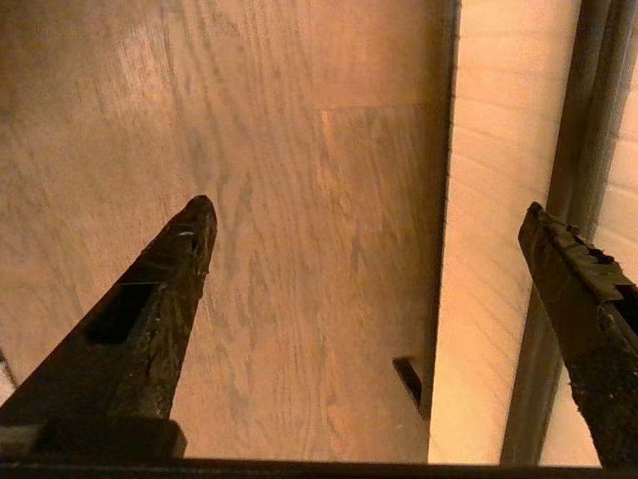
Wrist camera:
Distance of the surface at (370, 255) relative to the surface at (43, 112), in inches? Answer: 14.5
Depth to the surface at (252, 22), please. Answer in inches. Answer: 16.1
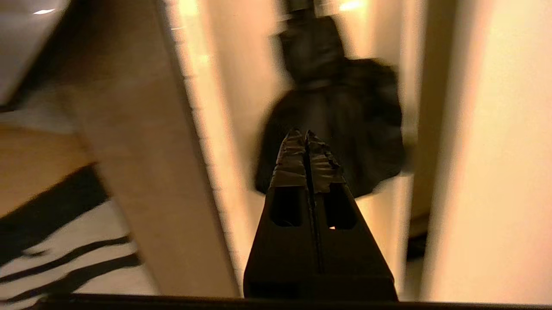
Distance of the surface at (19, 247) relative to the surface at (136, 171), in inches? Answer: 10.1
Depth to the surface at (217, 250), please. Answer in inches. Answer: 30.6
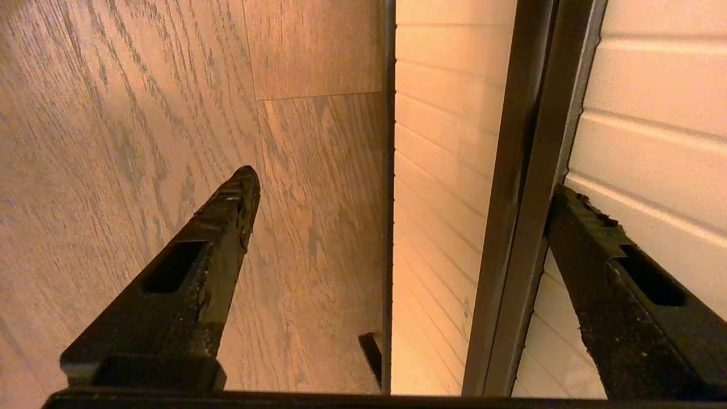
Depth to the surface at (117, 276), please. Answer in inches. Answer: 14.7
